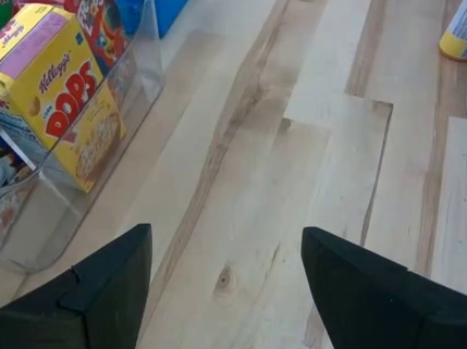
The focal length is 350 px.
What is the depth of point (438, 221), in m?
0.251
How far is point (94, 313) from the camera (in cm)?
6.3
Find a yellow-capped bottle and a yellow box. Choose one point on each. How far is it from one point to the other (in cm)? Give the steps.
Yellow-capped bottle: at (465, 50), depth ~ 31.4 cm
Yellow box: at (32, 76), depth ~ 20.7 cm
Offset across the image ~ 34.4 cm
Depth offset = 31.4 - 20.7 = 10.7 cm
Total distance = sqrt(offset across the image**2 + depth offset**2) = sqrt(34.4**2 + 10.7**2) = 36.0 cm
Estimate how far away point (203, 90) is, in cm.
34.6
